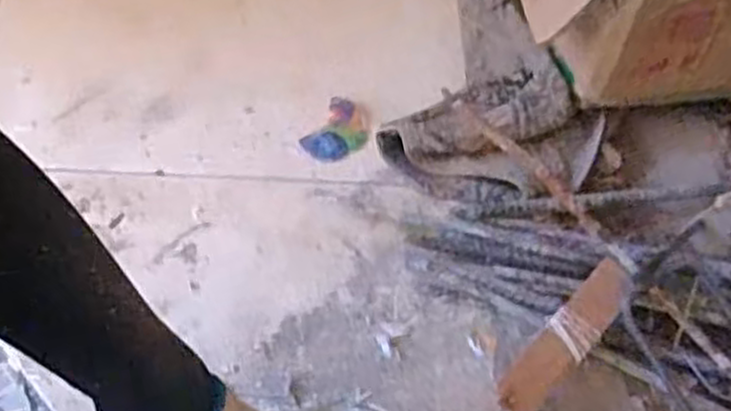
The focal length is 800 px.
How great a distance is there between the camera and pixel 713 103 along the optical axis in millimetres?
861

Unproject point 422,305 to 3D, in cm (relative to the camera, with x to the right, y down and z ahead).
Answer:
(4.8, 8.5, 67.9)

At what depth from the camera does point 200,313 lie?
65.4cm

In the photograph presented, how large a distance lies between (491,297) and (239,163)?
0.876 feet

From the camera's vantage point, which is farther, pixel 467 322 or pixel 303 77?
pixel 303 77

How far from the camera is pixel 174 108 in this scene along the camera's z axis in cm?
79.6

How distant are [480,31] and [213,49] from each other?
29.8 cm

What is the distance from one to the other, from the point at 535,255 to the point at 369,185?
16.6cm

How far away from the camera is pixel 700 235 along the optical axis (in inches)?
31.06

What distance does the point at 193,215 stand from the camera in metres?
0.72

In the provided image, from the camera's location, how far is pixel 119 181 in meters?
0.74

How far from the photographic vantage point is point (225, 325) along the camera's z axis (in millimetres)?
648

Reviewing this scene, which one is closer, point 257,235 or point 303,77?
point 257,235

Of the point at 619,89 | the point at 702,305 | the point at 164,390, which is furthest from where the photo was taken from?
the point at 619,89

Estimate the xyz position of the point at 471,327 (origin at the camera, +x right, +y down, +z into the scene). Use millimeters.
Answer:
(88, 103, 670)

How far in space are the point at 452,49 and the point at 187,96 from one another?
0.919 feet

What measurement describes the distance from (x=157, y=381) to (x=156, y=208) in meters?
0.32

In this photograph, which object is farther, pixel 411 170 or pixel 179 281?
pixel 411 170

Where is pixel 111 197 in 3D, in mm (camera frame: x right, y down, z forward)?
(-235, -7, 724)

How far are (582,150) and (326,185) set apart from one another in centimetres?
25.2

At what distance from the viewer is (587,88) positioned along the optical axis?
0.79 meters

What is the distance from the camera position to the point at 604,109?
82.5cm

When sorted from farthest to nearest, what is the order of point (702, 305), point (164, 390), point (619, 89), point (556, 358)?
point (619, 89) → point (702, 305) → point (556, 358) → point (164, 390)
